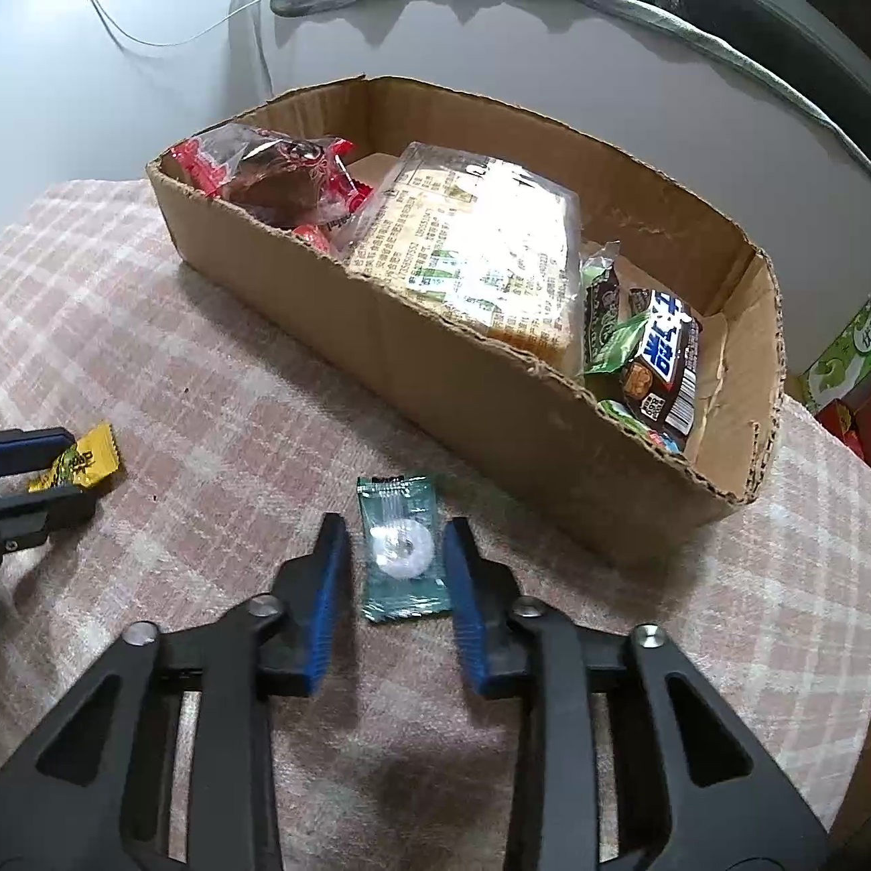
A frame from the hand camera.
how wide would u say the dark green packet located at column 405, row 563 is
(in mm) Answer in JSON. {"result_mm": 23}
At what distance from the camera does the cardboard box located at column 530, row 427 appear? (in mm) Answer in JSON. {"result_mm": 94}
